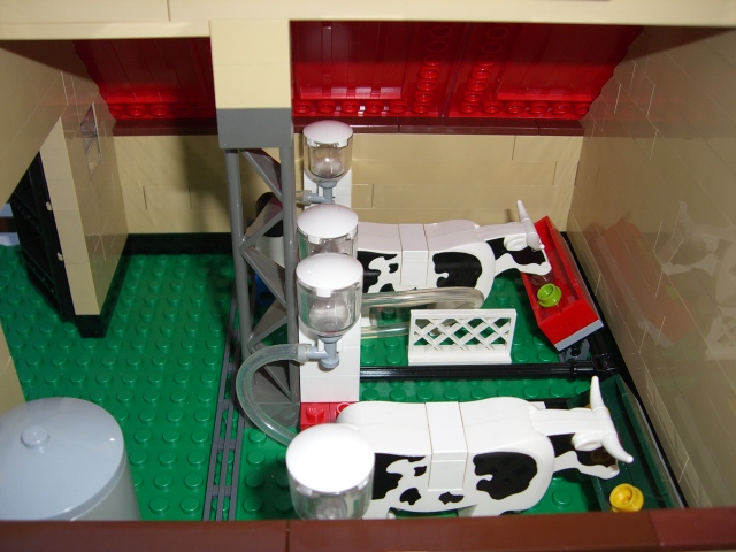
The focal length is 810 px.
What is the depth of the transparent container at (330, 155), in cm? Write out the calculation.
Edge pixels: (326, 119), (326, 182)
Actual size ≈ 2.0 cm
Size in the image = 182 - 119 = 63 px
Depth = focal length · actual size / size in the image = 810 · 2.0 / 63 = 25.7 cm
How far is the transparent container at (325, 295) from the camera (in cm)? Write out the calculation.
Edge pixels: (329, 252), (329, 337)
Actual size ≈ 2.1 cm
Size in the image = 337 - 252 = 85 px
Depth = focal length · actual size / size in the image = 810 · 2.1 / 85 = 20.0 cm
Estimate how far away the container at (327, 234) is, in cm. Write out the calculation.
Edge pixels: (297, 231), (357, 231)
Actual size ≈ 1.6 cm
Size in the image = 357 - 297 = 60 px
Depth = focal length · actual size / size in the image = 810 · 1.6 / 60 = 21.6 cm
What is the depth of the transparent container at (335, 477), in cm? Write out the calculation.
Edge pixels: (330, 423), (330, 519)
Actual size ≈ 1.8 cm
Size in the image = 519 - 423 = 96 px
Depth = focal length · actual size / size in the image = 810 · 1.8 / 96 = 15.2 cm
